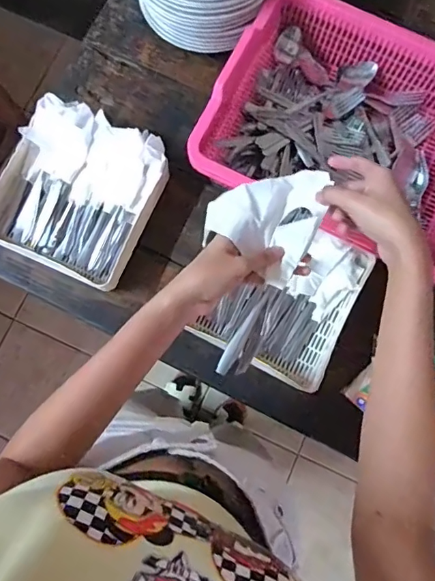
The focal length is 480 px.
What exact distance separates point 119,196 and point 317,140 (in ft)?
0.989

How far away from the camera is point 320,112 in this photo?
2.296 feet

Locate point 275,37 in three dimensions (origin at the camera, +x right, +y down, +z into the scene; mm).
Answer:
(89, -387, 707)

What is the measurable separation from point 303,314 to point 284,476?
783 millimetres

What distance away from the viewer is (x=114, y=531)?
25.2 cm

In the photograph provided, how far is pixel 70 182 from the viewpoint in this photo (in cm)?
69.2

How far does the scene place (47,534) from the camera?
0.776 feet

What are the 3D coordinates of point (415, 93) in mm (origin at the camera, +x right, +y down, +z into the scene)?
(305, -303, 719)

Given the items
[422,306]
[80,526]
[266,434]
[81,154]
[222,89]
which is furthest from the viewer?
[266,434]

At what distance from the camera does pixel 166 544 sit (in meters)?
0.258

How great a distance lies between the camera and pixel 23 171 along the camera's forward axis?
0.706 meters

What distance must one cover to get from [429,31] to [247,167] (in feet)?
1.567

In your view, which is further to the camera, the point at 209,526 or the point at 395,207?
the point at 395,207

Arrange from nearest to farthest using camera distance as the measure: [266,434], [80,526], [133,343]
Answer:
[80,526] < [133,343] < [266,434]

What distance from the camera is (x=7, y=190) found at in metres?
0.696

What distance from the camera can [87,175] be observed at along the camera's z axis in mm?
689

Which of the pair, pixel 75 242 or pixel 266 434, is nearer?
pixel 75 242

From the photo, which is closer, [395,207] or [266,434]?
[395,207]

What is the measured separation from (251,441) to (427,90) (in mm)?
979

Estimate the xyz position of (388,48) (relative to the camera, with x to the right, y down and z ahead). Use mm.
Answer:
(269, -380, 727)

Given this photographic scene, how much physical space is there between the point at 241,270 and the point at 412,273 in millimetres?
147

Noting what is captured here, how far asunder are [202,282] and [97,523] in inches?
9.01

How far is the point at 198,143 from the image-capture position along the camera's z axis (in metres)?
0.623
